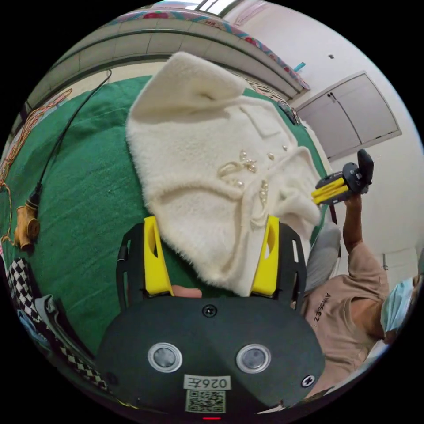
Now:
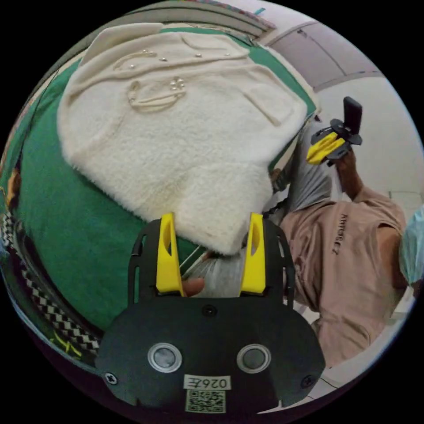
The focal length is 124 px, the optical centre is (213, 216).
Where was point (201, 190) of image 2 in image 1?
hidden
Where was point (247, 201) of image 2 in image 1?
hidden
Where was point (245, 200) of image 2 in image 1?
hidden
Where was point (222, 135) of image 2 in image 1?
hidden
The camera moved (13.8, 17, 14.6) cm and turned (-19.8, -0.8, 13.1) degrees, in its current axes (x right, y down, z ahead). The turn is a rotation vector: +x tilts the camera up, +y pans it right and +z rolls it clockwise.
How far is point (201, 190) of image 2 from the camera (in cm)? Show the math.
Same point in image 1: hidden, so can't triangulate
Estimated depth ≈ 15.8 cm
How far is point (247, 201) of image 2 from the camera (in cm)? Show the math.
Same point in image 1: hidden, so can't triangulate
Estimated depth ≈ 18.2 cm
